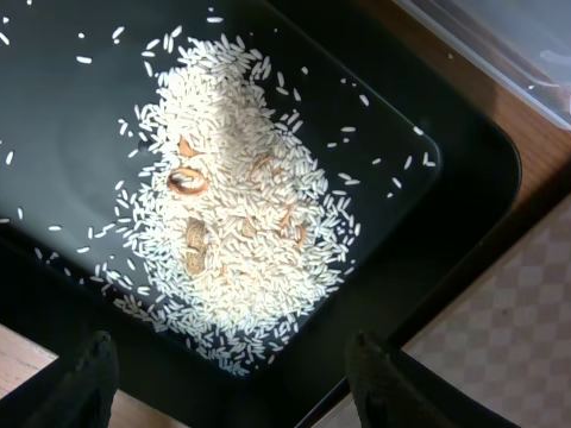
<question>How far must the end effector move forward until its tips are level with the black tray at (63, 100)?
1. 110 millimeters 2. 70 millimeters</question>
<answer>1</answer>
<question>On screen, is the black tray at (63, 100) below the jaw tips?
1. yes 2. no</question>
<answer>2</answer>
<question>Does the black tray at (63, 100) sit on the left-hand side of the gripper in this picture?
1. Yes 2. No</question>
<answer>1</answer>
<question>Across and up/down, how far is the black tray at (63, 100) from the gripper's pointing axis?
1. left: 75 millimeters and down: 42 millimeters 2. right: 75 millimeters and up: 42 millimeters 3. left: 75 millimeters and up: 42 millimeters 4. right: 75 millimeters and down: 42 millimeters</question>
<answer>3</answer>
